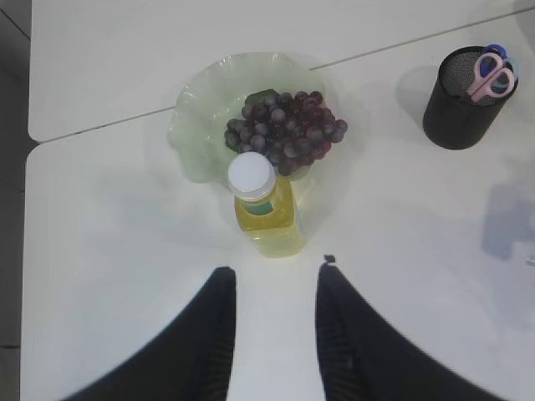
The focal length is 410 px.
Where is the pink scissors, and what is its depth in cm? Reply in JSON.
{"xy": [481, 87], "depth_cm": 47.9}
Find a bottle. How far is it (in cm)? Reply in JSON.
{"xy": [264, 202], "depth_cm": 37.5}
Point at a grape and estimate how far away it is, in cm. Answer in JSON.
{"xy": [277, 114], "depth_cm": 51.4}
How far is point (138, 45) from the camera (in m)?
0.707
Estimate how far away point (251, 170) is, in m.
0.351
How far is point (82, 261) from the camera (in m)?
0.574
